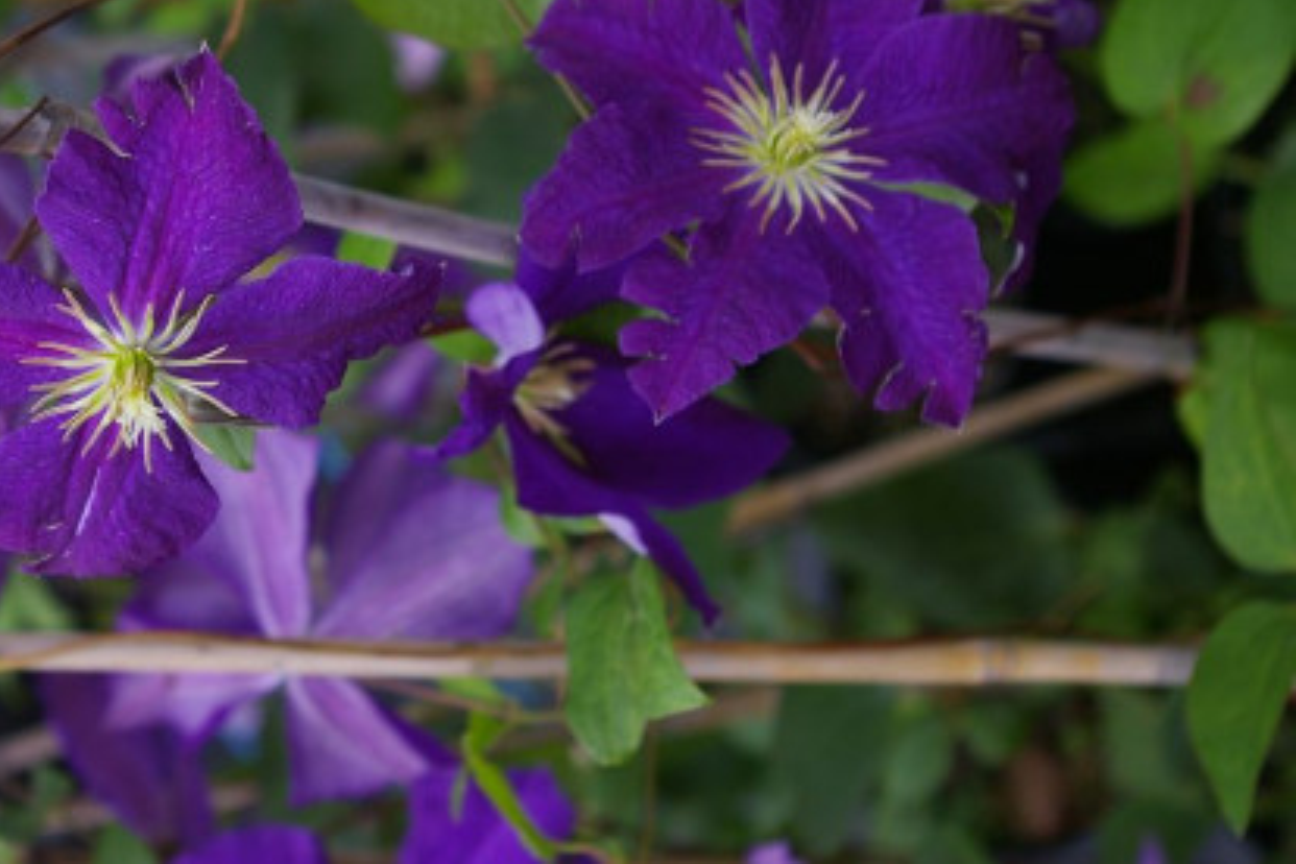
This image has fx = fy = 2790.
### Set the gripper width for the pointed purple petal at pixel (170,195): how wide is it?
3.5 centimetres.

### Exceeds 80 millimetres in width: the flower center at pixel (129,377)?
No.

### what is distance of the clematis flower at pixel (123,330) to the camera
42.2 centimetres.

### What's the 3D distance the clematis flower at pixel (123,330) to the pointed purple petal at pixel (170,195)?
2.5 centimetres.

